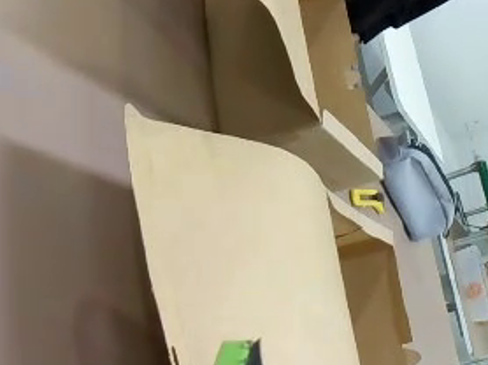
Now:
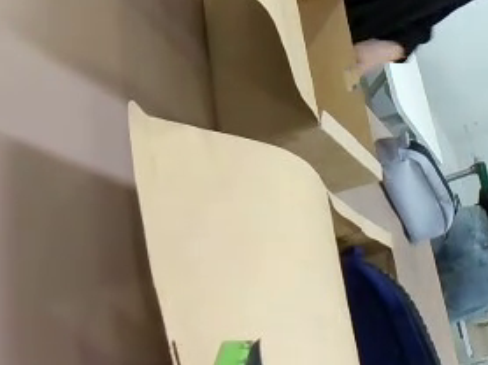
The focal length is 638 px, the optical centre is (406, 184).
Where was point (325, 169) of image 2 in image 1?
[325, 168]
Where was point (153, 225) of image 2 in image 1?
[151, 227]
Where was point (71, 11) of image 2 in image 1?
[69, 11]
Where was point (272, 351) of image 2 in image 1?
[272, 352]
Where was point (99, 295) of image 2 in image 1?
[97, 296]
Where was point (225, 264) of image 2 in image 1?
[224, 265]
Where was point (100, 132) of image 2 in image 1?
[99, 132]
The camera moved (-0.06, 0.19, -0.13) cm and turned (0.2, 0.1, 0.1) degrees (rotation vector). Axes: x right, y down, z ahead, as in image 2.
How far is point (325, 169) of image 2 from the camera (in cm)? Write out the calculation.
Same point in image 1: (325, 168)
Lens distortion: small
With the camera's turn undone = (325, 168) rotated by (-0.2, -0.1, -0.1) degrees = (324, 170)
Disparity in x = 324 − 325 = -1 px, too small to triangulate
Estimated depth ≈ 59.8 cm
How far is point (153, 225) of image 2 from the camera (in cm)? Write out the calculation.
Same point in image 1: (151, 227)
Lens distortion: too large to triangulate
Estimated depth ≈ 24.6 cm
